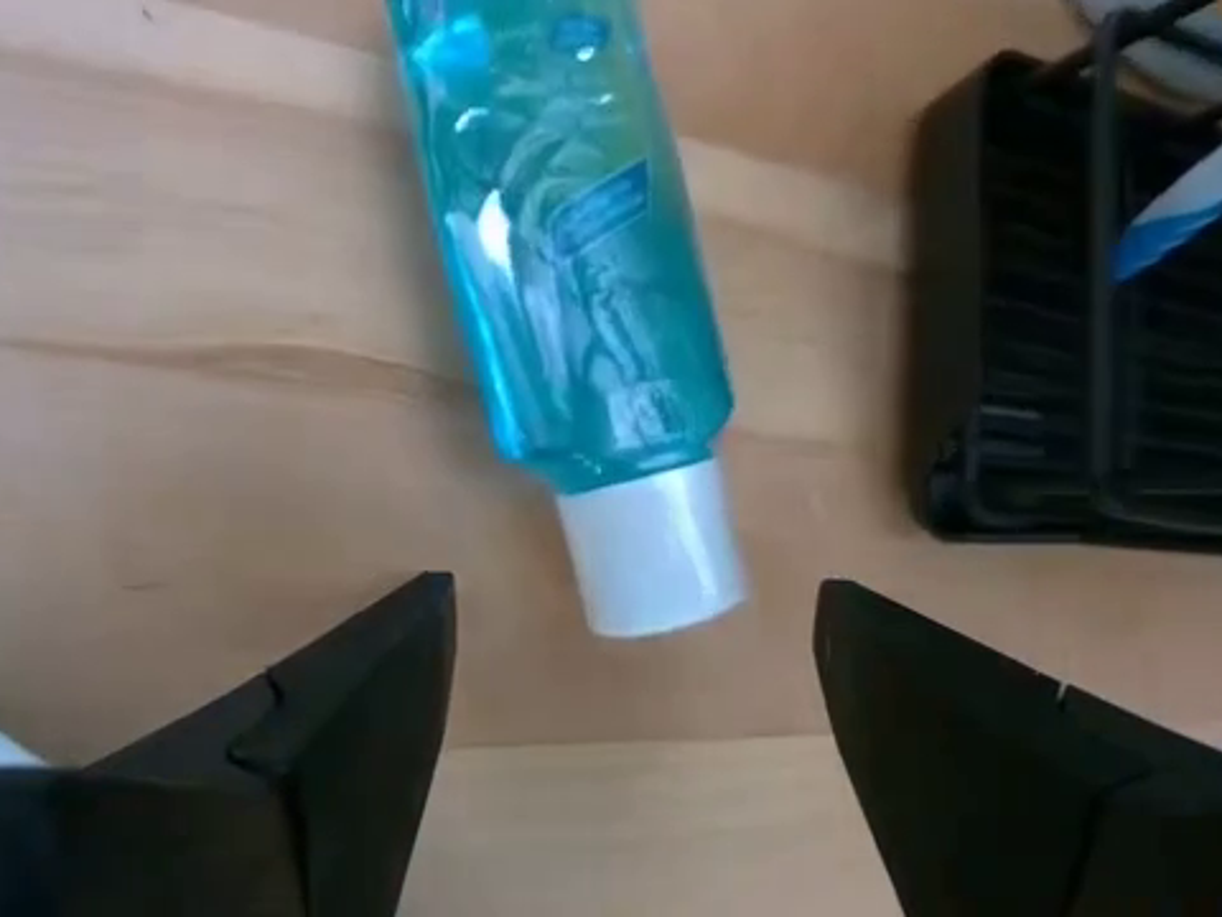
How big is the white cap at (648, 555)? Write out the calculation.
True size ≈ 2.0 cm
Opposite edges: (580, 573), (730, 535)
Size in the image = √((730 - 580)² + (573 - 535)²) = 155 px
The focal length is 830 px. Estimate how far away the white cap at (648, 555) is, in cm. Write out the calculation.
Distance from the camera = focal length × true size / size in the image = 830 × 2.0 / 155 = 10.7 cm
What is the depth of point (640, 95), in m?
0.11
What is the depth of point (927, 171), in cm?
14.3
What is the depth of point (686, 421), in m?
0.10
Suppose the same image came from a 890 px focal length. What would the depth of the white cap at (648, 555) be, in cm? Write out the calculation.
Distance from the camera = focal length × true size / size in the image = 890 × 2.0 / 155 = 11.5 cm
